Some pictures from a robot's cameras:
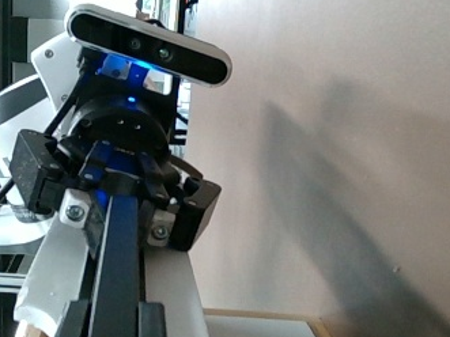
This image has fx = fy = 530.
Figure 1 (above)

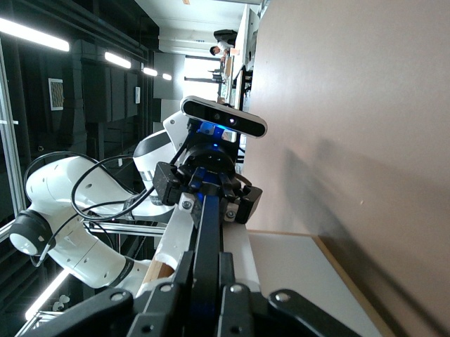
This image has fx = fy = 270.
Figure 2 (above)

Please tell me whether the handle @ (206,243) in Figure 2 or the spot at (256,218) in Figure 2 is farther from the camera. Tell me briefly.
It would be the spot at (256,218) in Figure 2.
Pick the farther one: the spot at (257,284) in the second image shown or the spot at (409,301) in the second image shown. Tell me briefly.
My answer is the spot at (409,301) in the second image shown.
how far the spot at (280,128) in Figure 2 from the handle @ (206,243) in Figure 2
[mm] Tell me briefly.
Approximately 530 mm.
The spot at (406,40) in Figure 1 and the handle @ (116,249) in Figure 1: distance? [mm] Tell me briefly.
Close to 211 mm.
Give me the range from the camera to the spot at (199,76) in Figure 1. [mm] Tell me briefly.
That's 300 mm.
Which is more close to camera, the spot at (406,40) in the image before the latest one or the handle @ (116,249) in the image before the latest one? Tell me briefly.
The handle @ (116,249) in the image before the latest one, I think.
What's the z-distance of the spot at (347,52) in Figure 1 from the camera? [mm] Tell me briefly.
It's 381 mm away.
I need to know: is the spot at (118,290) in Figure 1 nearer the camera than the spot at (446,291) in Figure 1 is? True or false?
True
